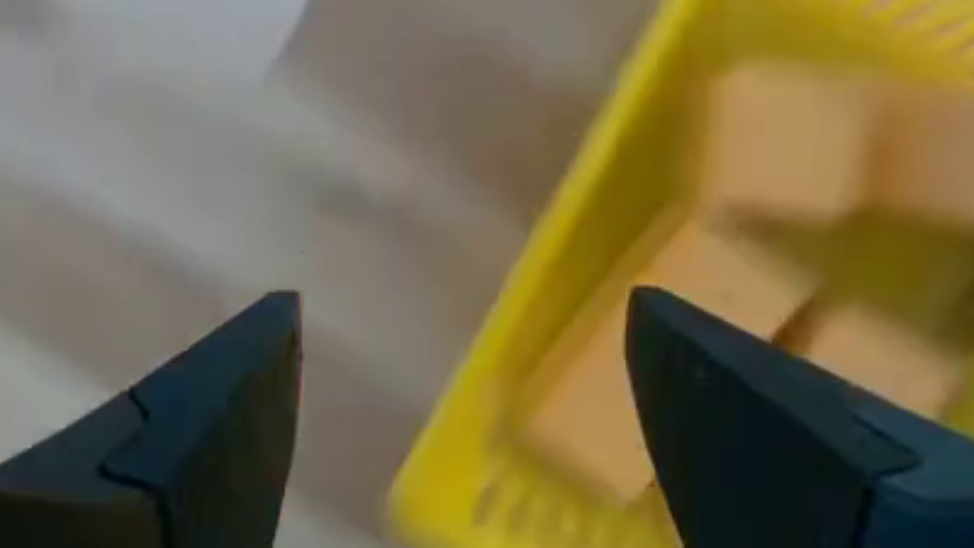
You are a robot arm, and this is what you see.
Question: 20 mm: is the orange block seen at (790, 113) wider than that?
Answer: Yes

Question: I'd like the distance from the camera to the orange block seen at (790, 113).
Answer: 6.5 in

